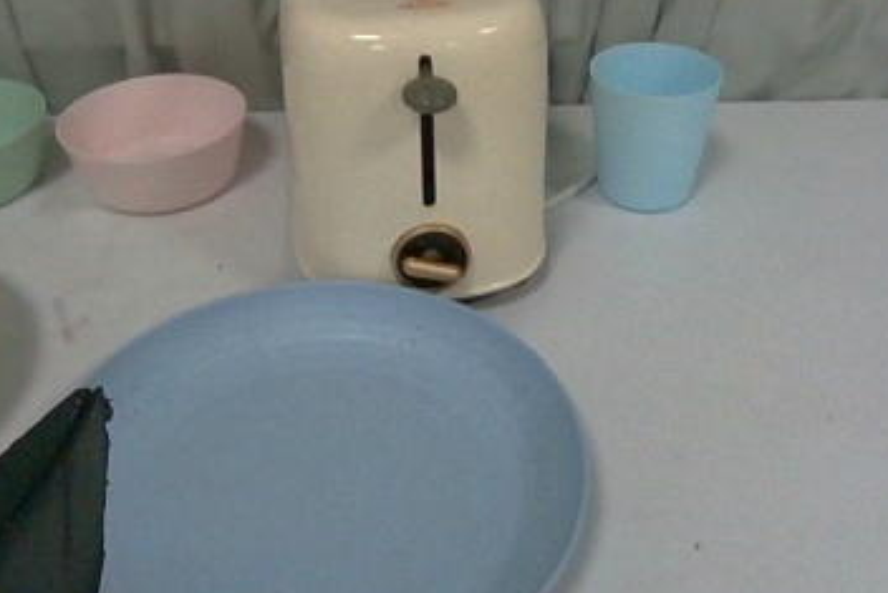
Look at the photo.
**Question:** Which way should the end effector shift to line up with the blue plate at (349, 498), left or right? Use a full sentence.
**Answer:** Measured against the claw, the blue plate at (349, 498) lies left.

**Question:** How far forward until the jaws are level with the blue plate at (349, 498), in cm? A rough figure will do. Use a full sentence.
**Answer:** The gripper's remaining advance to be level with the blue plate at (349, 498) is 21 cm.

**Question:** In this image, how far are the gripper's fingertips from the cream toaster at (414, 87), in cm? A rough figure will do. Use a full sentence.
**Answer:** The distance from the fingertips to the cream toaster at (414, 87) is 35 cm.

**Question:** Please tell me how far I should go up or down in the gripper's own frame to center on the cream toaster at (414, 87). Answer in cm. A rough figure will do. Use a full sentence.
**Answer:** The up/down move of the end effector in its own frame that lines it up with the cream toaster at (414, 87) is 12 cm down.

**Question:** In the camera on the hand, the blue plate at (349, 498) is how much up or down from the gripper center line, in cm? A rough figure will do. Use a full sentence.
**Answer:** In the end effector frame, the vertical misalignment between the approach axis and the blue plate at (349, 498) is 26 cm down.

